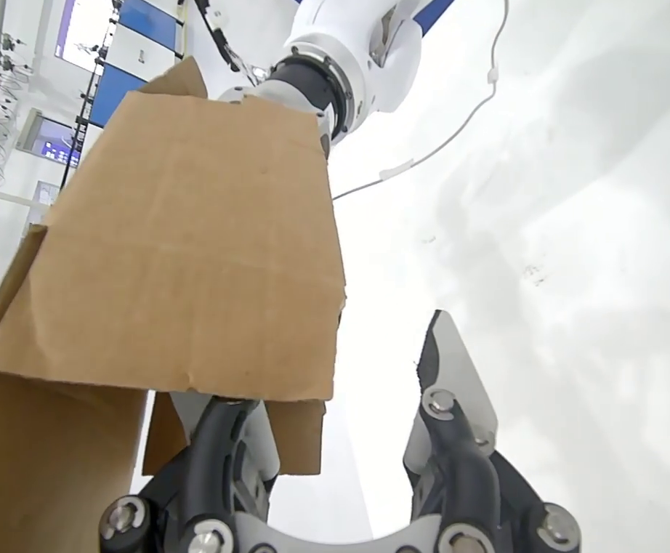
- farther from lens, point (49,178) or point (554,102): Point (49,178)
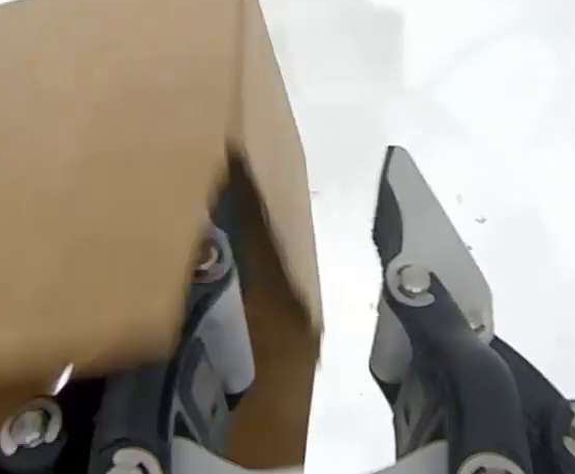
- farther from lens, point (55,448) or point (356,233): Point (356,233)
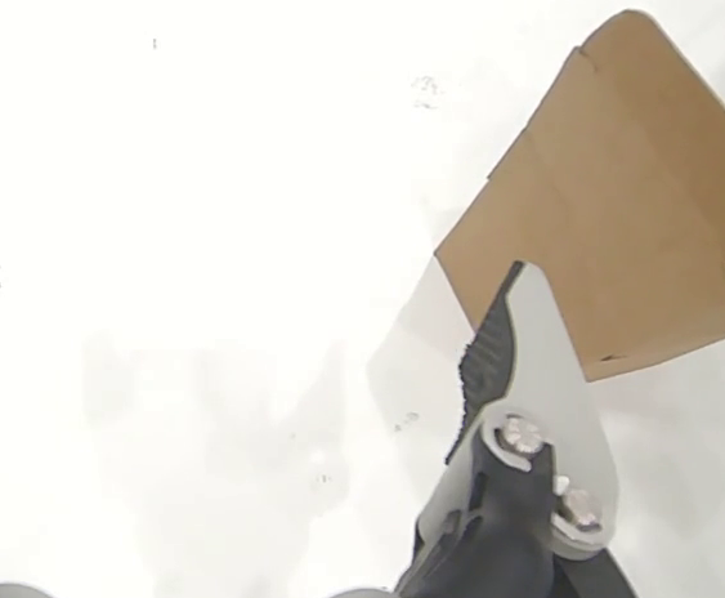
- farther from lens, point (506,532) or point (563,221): Point (563,221)
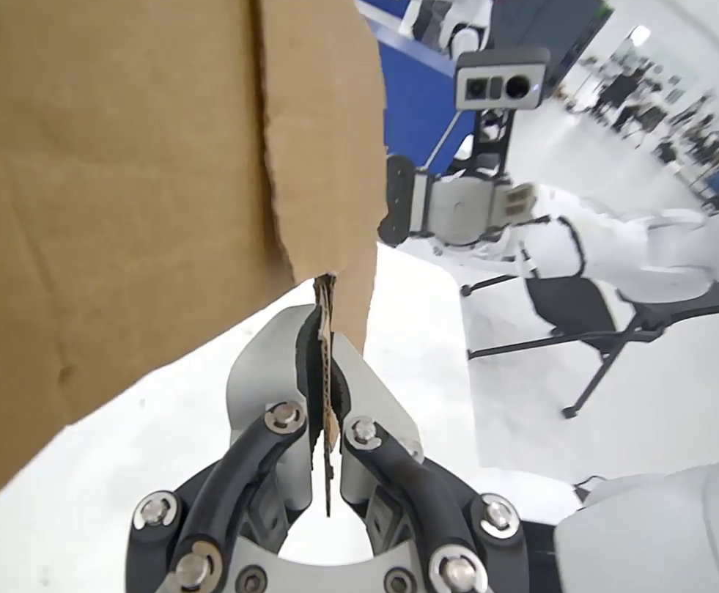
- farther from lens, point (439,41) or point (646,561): Point (439,41)
